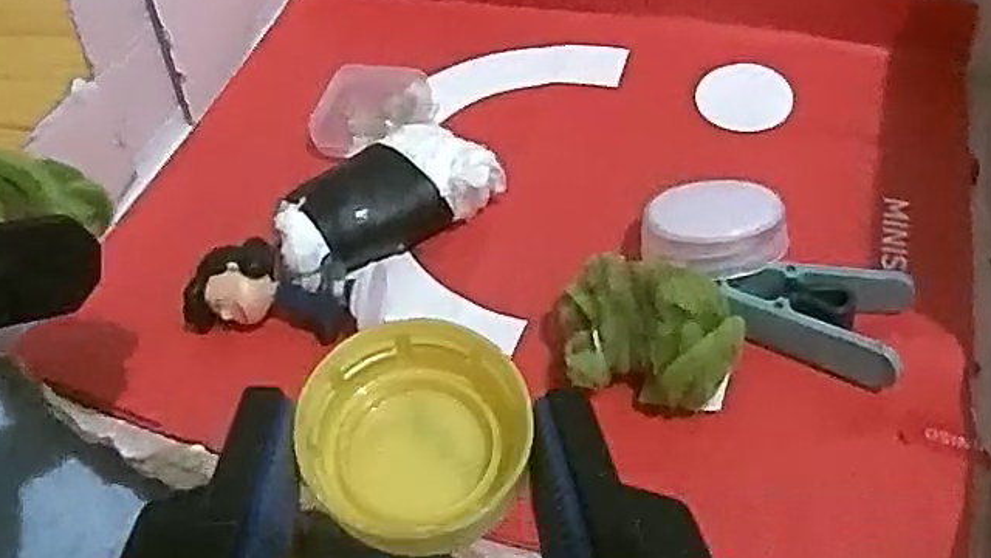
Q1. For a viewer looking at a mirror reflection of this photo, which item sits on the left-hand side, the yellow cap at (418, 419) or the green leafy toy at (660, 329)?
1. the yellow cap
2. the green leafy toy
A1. 2. the green leafy toy

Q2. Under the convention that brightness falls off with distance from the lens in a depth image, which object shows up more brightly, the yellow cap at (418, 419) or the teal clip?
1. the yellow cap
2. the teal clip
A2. 1. the yellow cap

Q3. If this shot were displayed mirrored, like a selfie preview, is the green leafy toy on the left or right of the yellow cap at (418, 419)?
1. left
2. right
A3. 1. left

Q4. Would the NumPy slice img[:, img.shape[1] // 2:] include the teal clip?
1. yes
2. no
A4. 1. yes

